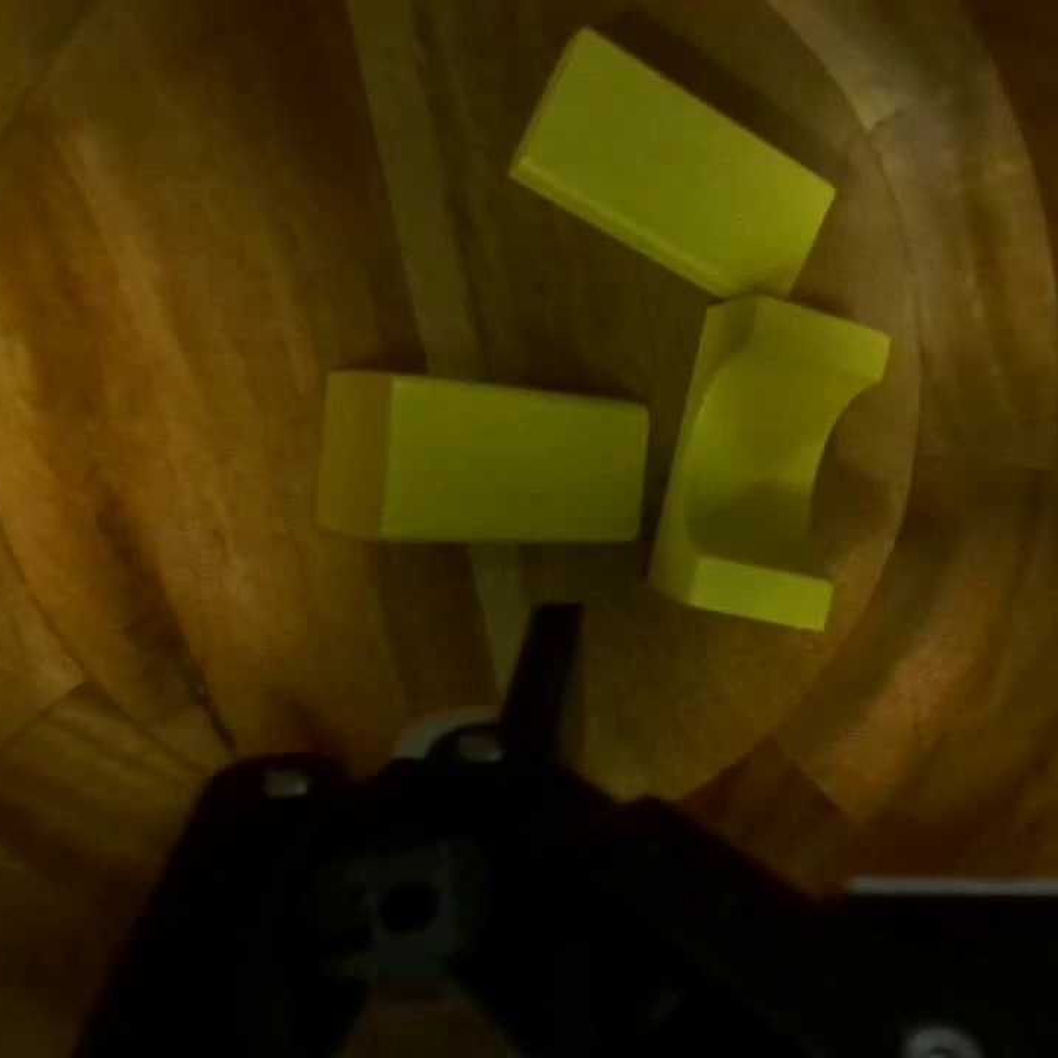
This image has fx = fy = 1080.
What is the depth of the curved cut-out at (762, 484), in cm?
20.6
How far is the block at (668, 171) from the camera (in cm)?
21.0
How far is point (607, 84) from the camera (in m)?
0.199
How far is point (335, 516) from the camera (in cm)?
19.9
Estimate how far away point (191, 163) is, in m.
0.190
